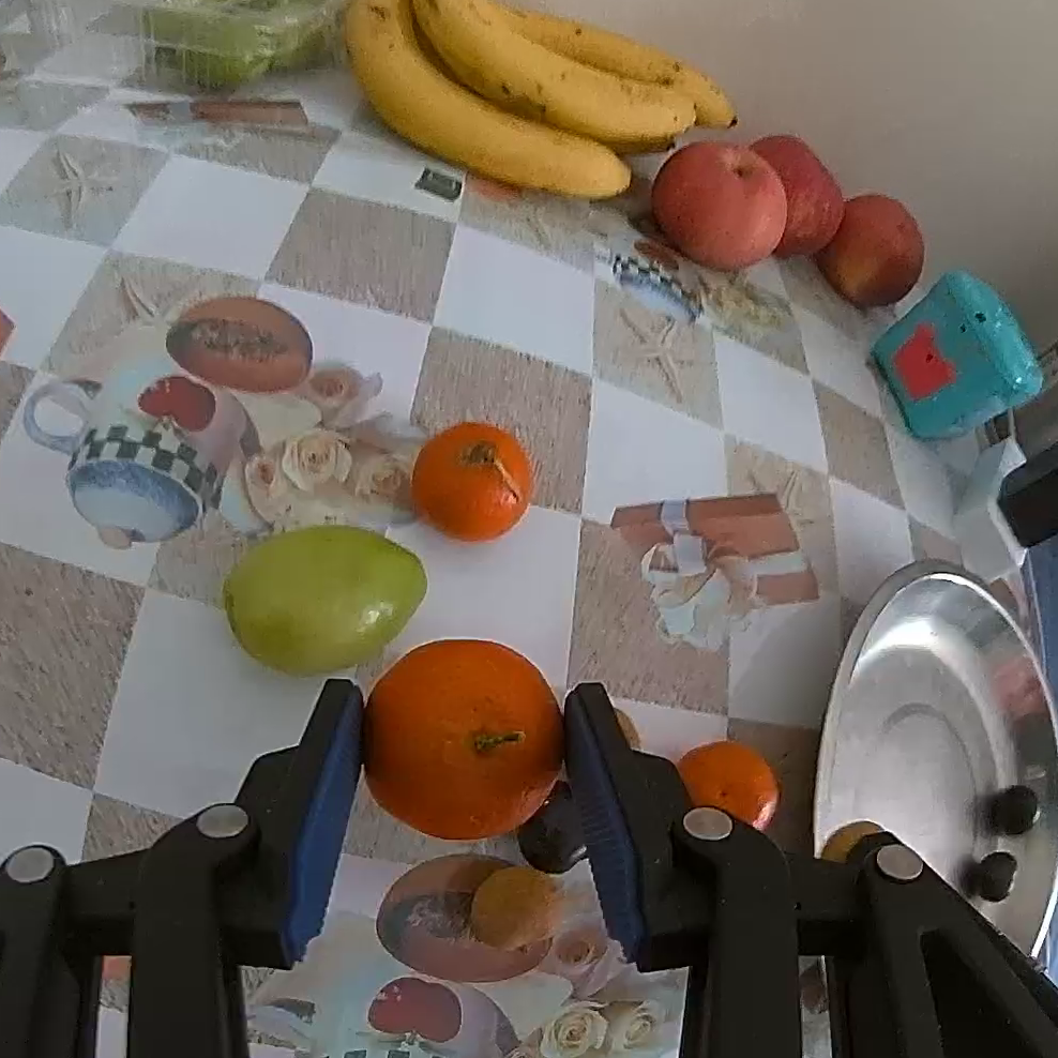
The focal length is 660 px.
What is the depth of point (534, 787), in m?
0.115
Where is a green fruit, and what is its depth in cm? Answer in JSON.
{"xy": [316, 600], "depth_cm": 15.9}
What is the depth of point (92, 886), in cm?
6.6
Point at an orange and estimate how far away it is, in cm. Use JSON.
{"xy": [465, 725], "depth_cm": 11.3}
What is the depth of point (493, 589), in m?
0.211
